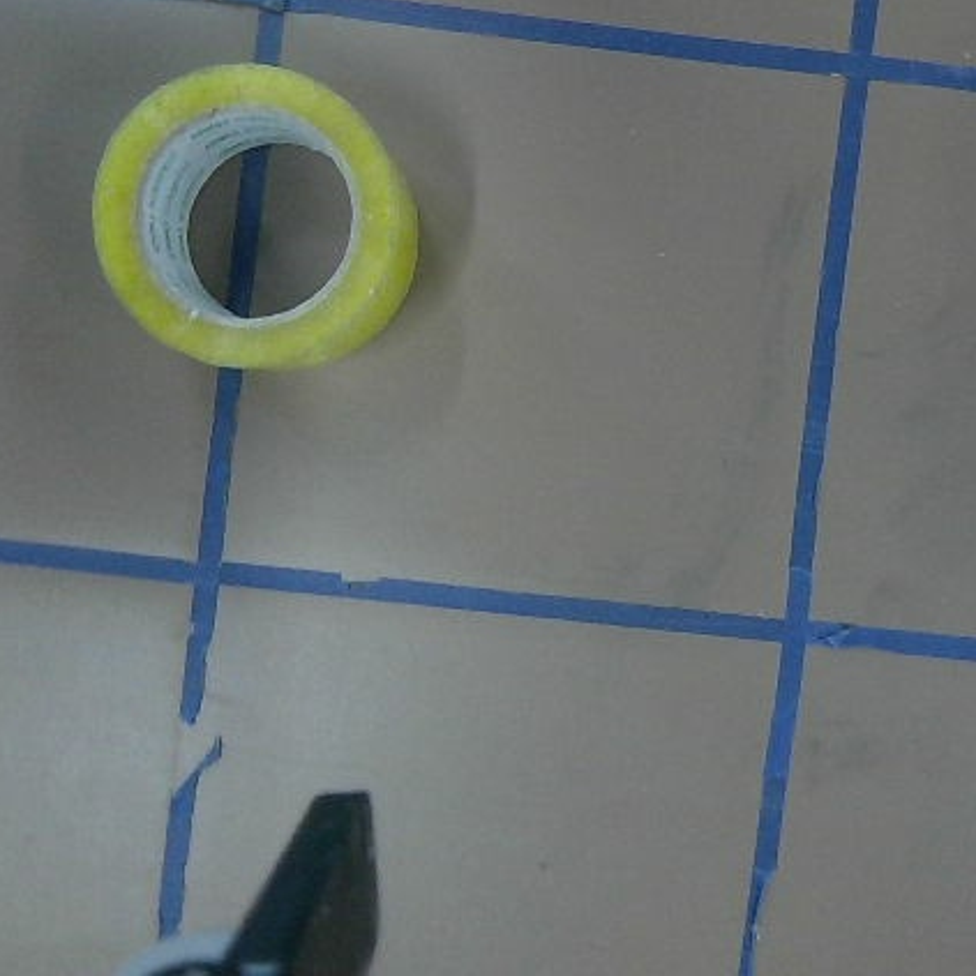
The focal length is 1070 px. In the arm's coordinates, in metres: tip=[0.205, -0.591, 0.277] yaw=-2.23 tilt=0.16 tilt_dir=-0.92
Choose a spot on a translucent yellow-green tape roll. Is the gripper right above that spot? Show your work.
Translucent yellow-green tape roll: at (218, 111)
Where the gripper would land: (623, 599)
Gap right in the image ~ -0.144 m
Gap up in the image ~ 0.187 m
Image right, in the arm's axes = (cos(yaw), sin(yaw)) = (cos(-2.23), sin(-2.23)) = (-0.612, -0.790)
Image up, in the arm's axes = (-sin(yaw), cos(yaw)) = (0.790, -0.612)
Move = gap right * image right + gap up * image up = -0.144 * (-0.612, -0.790) + 0.187 * (0.790, -0.612) = (0.236, -0.001) m
New position = tip + move = (0.205, -0.591) + (0.236, -0.001) = (0.441, -0.592) m
Distance to move = sqrt(0.236**2 + (-0.001)**2) = 0.236 m
Lined up (within 0.02 m)? 0.236 >= 0.02, so no
